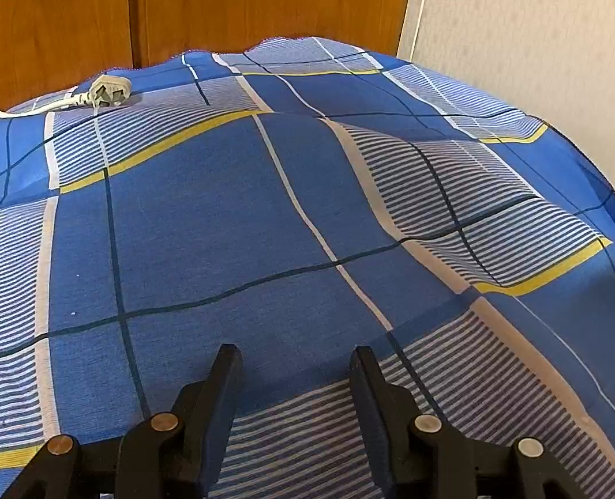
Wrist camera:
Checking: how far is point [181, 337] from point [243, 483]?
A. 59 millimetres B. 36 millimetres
A
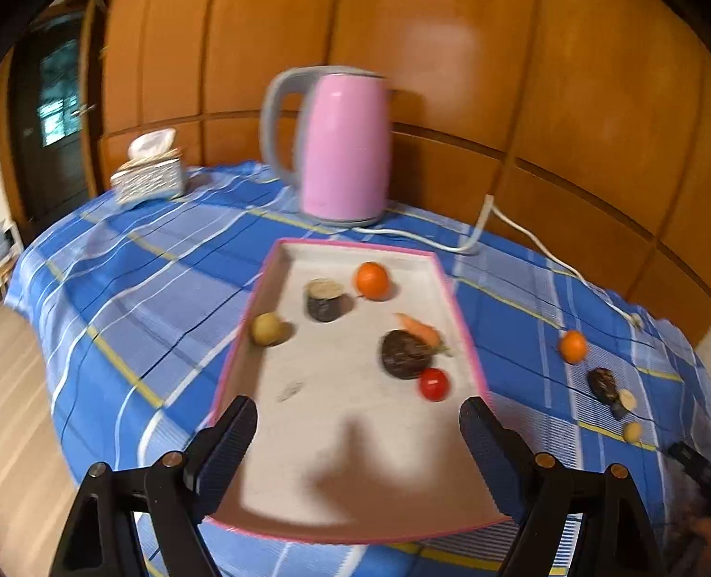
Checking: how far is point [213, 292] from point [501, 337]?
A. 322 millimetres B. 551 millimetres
A
